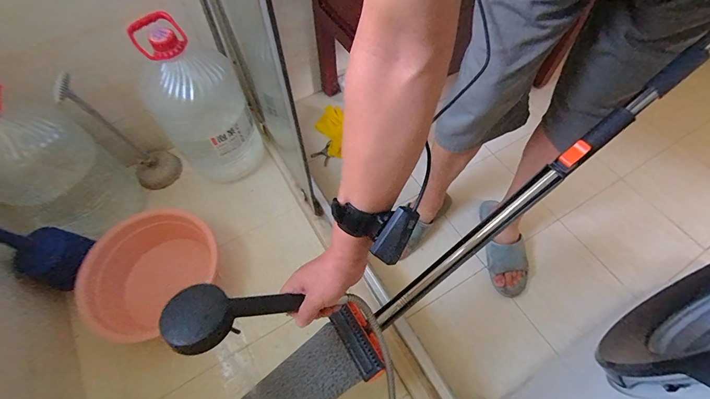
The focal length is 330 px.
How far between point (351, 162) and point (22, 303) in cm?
91.1

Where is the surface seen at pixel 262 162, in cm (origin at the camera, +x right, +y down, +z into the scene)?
(-31.8, -12.7, 114.8)

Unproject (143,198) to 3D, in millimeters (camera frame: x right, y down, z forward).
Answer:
(-701, -3, 1103)

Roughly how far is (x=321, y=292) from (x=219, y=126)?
29.52 inches

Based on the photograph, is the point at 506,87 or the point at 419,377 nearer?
the point at 506,87

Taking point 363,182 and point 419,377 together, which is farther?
point 419,377

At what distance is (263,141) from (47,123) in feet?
1.776

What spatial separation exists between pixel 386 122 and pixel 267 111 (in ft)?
2.689

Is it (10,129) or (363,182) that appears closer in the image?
(363,182)

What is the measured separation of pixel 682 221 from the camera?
3.558ft

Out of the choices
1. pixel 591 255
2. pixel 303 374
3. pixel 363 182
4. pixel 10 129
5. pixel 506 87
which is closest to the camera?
pixel 363 182

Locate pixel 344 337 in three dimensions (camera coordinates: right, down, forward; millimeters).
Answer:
(-20, 269, 647)

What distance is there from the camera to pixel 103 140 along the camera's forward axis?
3.135 feet

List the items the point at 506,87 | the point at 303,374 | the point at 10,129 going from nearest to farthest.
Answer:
the point at 506,87 → the point at 303,374 → the point at 10,129

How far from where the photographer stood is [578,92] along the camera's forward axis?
0.653 m

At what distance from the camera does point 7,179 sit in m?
0.750

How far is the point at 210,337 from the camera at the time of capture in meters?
0.414

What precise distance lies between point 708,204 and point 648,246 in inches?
11.84

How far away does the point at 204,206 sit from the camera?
1051mm

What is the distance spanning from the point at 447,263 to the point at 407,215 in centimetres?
23.3

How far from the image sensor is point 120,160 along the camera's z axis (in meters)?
1.028

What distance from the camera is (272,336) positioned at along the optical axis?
858mm

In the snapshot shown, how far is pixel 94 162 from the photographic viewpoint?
937mm
